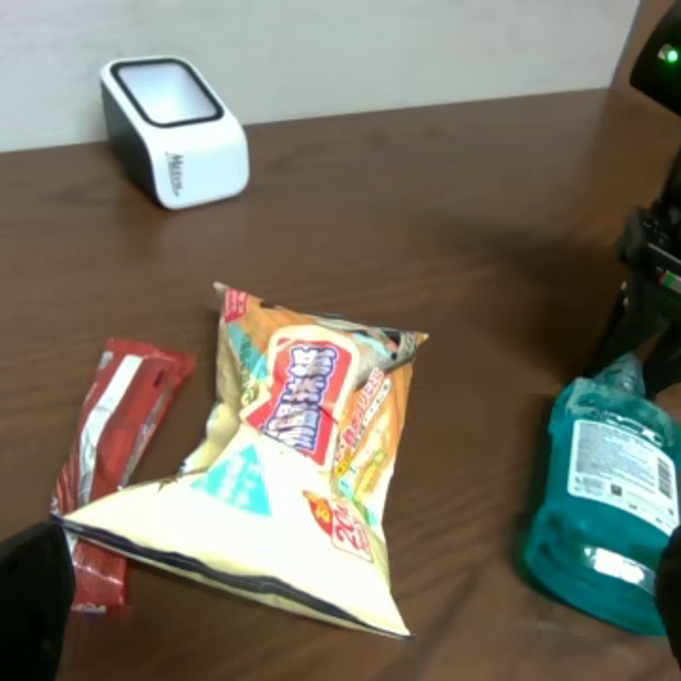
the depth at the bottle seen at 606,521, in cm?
approx. 26.2 centimeters
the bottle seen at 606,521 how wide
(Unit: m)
approx. 0.058 meters
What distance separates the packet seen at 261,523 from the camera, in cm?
approx. 24.1 centimeters
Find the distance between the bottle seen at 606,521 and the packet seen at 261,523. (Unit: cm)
approx. 14.6 centimeters
